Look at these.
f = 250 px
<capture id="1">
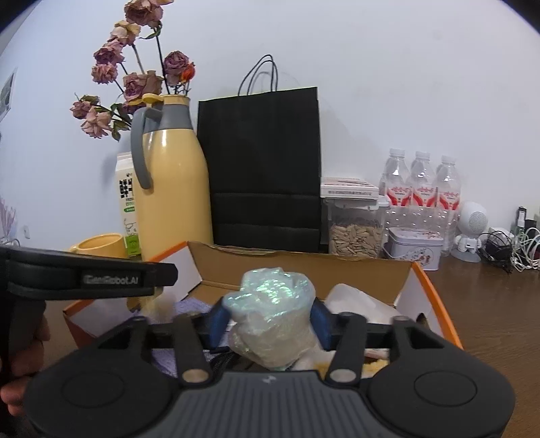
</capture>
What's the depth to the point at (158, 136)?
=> 343 millimeters
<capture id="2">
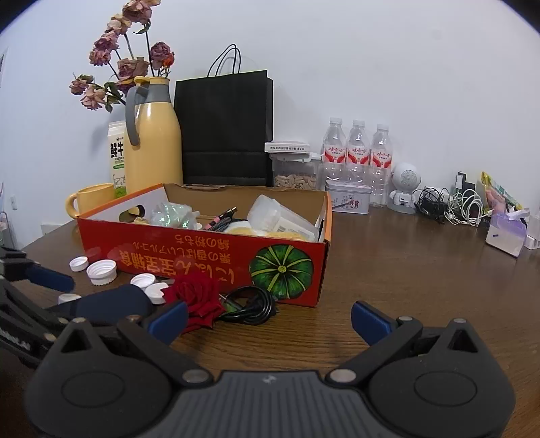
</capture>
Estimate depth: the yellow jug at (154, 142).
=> 445 millimeters
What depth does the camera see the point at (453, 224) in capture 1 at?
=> 446 millimeters
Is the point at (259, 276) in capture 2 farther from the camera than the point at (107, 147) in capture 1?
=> nope
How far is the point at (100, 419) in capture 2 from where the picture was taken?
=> 33 millimeters
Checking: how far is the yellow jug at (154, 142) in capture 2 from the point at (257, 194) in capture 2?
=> 249 millimeters
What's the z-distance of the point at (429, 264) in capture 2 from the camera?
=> 329 millimeters
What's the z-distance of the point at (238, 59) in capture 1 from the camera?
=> 489 millimeters
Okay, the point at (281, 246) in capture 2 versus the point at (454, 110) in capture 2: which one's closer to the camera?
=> the point at (281, 246) in capture 2
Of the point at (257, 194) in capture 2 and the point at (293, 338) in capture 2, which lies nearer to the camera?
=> the point at (293, 338) in capture 2
